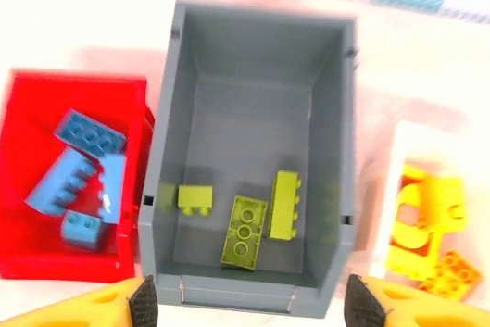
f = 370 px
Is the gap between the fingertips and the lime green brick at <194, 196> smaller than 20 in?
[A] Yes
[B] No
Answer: [A] Yes
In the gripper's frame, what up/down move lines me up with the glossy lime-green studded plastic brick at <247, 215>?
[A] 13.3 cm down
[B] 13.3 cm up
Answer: [A] 13.3 cm down
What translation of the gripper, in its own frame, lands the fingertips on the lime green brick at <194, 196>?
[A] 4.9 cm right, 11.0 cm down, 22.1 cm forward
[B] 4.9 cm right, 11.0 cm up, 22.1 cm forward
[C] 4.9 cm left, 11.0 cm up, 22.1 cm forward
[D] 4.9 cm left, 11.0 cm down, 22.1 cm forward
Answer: [D] 4.9 cm left, 11.0 cm down, 22.1 cm forward
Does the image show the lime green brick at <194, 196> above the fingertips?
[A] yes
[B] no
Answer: [A] yes
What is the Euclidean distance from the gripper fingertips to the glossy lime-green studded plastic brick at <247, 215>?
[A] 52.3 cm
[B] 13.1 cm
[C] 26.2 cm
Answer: [C] 26.2 cm
